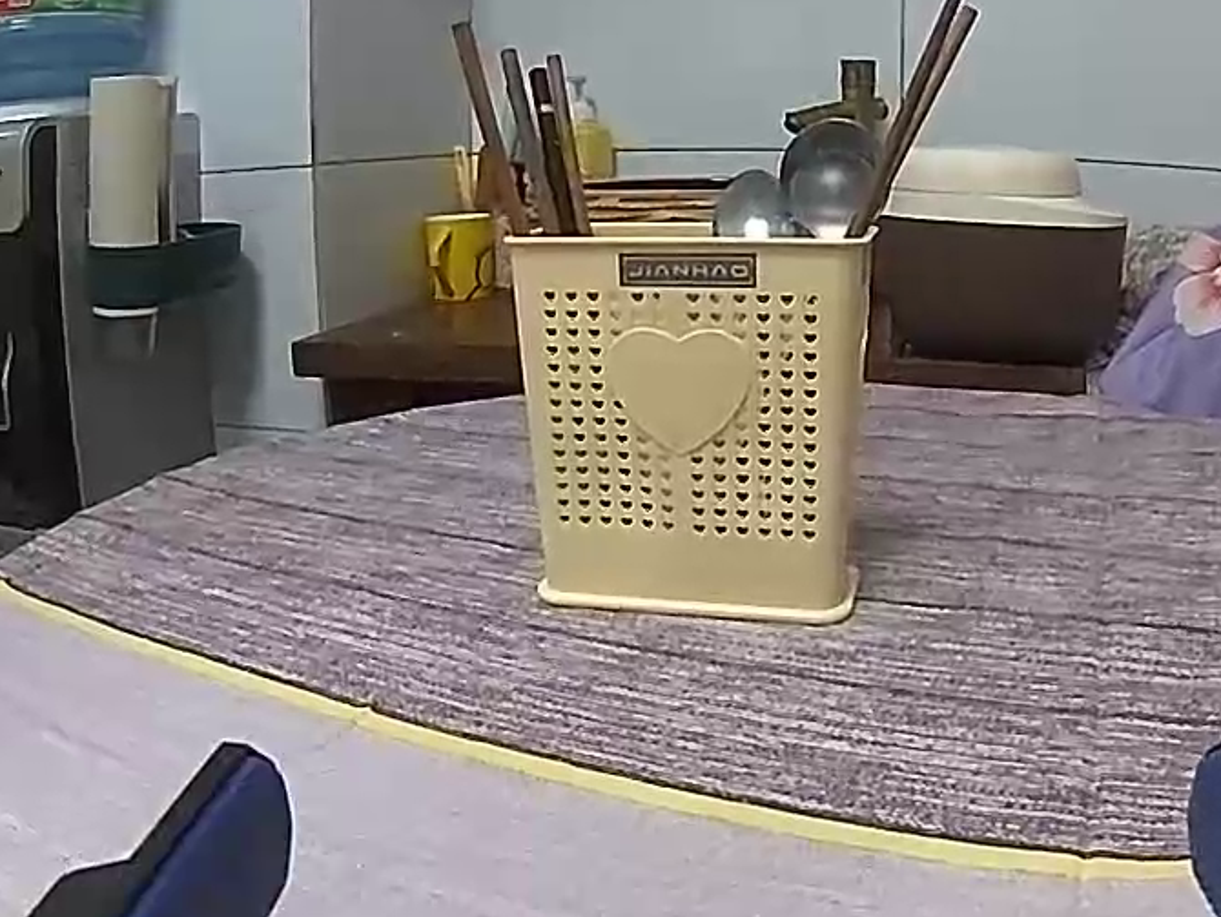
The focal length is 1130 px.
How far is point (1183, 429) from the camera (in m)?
0.71
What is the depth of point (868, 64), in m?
1.30
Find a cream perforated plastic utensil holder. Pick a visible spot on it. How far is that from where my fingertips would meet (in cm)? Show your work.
Where the fingertips would meet: pixel (748, 735), depth ≈ 12.9 cm
Cream perforated plastic utensil holder: pixel (691, 374), depth ≈ 43.2 cm
Ahead = object depth - fingertip depth = 43.2 - 12.9 = 30.3 cm
Right of the fingertips ≈ -2.0 cm
Down from the fingertips ≈ -5.6 cm
Total distance = sqrt(ahead^2 + right^2 + down^2) = sqrt(30.3^2 + (-2.0)^2 + (-5.6)^2) = 30.9 cm
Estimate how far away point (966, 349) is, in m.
0.98
